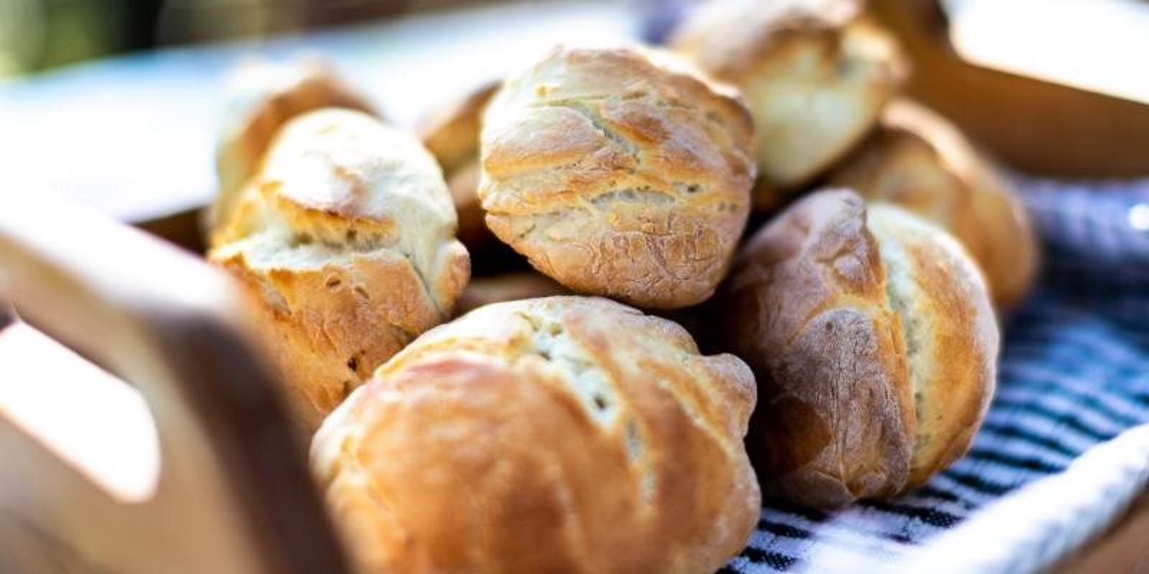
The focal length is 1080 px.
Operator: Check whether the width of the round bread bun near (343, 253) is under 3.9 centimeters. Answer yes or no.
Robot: no
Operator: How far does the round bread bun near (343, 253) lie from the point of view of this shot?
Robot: Somewhere near 0.284 meters.
